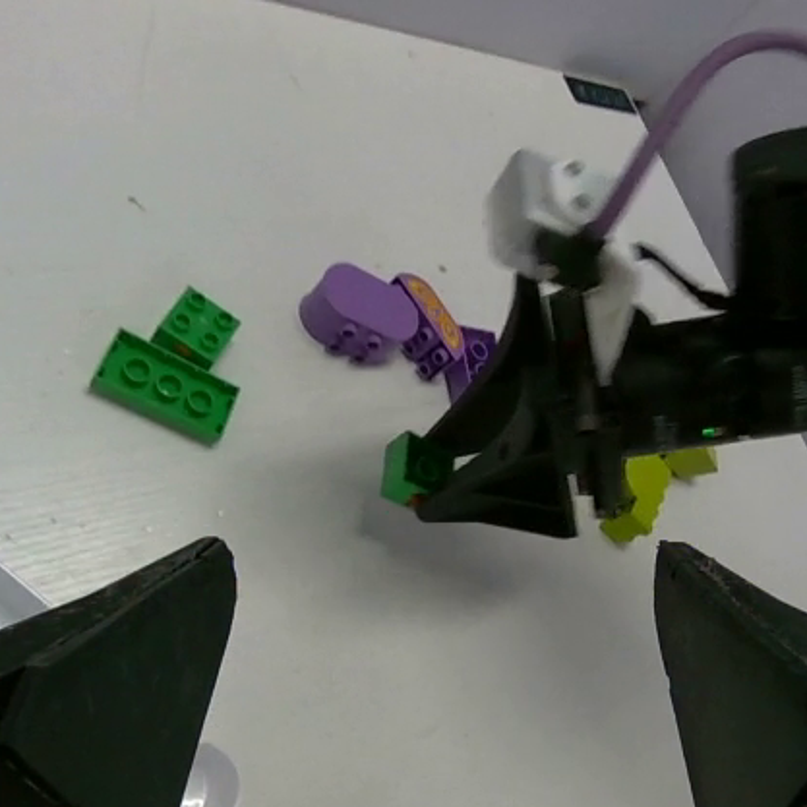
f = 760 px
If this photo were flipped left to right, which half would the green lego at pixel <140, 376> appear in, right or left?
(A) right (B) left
A
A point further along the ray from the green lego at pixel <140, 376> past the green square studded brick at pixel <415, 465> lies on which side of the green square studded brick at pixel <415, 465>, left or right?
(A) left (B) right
B
